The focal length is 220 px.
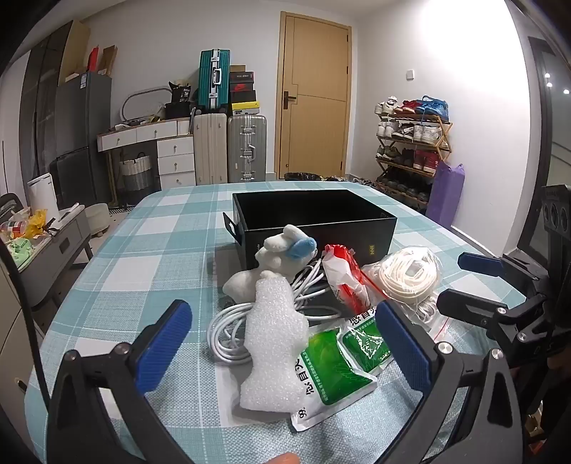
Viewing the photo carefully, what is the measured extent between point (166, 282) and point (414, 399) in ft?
0.878

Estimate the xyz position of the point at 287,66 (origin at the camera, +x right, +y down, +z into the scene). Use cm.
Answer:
(4.0, -190.6, 189.7)

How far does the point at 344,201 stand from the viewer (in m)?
0.332

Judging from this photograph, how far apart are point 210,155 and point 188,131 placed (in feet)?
1.035

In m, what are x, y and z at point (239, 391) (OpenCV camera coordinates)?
(-0.031, 0.108, 0.124)

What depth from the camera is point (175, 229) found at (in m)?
0.343

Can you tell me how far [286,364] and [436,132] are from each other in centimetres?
167.4

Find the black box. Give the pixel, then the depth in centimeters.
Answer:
(314, 214), 32.9 centimeters

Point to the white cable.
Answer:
(225,336)

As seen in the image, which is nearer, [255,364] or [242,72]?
[255,364]

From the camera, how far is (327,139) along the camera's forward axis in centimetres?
245.6

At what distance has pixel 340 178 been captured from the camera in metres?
2.361

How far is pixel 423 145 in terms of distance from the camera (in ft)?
4.099

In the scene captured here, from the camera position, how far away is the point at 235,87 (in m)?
1.643

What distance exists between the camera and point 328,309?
0.676 ft

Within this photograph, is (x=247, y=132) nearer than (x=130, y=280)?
No

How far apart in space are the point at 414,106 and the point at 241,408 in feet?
6.202

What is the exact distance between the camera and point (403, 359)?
7.0 centimetres

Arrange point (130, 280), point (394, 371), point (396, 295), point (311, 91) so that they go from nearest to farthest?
point (394, 371), point (396, 295), point (130, 280), point (311, 91)
